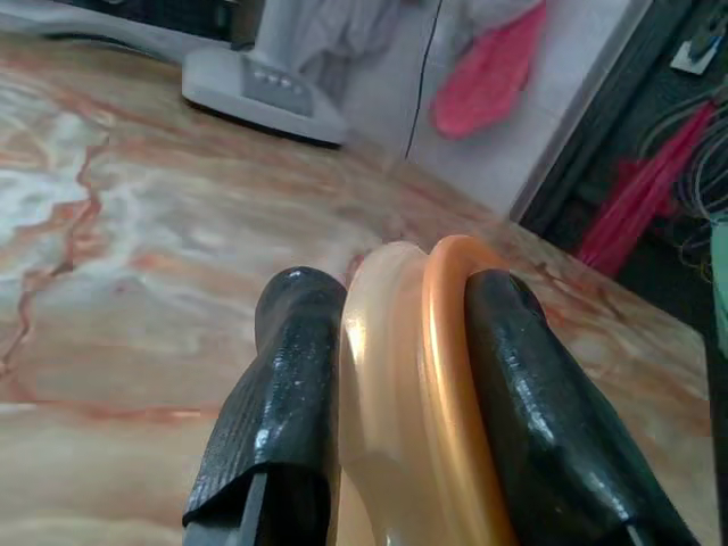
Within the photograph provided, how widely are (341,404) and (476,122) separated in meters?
0.803

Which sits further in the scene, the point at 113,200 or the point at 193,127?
the point at 193,127

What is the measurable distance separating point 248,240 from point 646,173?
0.673 m

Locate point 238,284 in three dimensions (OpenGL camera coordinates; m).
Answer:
(-0.088, -0.008, -0.313)

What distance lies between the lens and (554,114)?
2.639ft

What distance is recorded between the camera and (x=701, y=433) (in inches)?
15.10

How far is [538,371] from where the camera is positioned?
0.206ft

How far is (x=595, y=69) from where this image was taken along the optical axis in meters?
0.775

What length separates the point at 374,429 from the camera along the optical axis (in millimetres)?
68

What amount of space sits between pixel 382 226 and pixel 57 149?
0.296m

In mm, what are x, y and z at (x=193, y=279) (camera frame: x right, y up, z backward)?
(-113, -4, -301)

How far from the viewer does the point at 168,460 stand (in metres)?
0.196

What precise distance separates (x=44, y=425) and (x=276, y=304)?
0.161m

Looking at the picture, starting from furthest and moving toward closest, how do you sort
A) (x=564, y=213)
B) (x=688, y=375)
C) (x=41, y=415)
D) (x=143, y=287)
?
(x=564, y=213)
(x=688, y=375)
(x=143, y=287)
(x=41, y=415)

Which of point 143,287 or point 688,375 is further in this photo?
point 688,375

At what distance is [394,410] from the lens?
68 mm

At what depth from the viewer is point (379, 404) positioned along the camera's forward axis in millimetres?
69

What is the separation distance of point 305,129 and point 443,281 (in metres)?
0.581

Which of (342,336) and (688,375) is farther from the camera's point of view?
(688,375)

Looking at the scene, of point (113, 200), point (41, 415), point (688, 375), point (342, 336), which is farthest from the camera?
point (688, 375)

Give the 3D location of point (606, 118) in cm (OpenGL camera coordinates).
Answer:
(43.0, 27.7, -82.4)

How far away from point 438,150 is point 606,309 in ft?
1.555

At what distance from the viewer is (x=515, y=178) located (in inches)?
33.43
